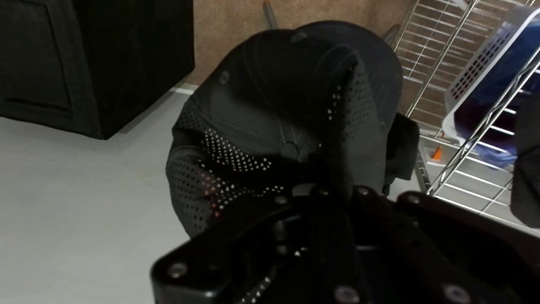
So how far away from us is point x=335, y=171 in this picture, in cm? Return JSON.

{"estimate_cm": 14.9}

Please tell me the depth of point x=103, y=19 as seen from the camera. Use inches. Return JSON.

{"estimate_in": 34.8}

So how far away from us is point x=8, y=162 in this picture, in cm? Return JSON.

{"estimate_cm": 102.6}

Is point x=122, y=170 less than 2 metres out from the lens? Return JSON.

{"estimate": true}

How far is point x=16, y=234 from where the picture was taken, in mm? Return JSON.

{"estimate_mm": 805}

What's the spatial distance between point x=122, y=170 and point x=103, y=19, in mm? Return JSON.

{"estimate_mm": 474}

